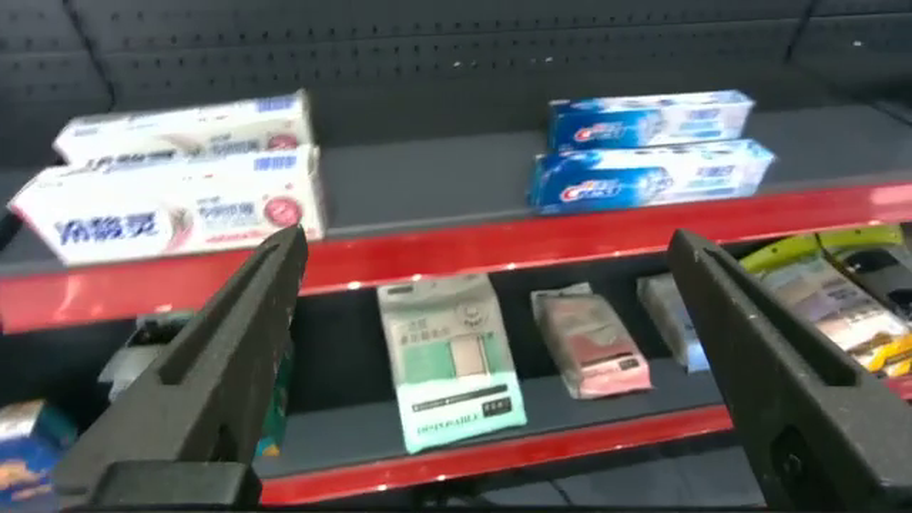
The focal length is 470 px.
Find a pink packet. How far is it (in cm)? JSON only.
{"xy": [590, 342], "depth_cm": 72.4}
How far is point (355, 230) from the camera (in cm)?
37.2
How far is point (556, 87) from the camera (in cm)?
56.4
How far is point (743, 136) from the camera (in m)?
0.462
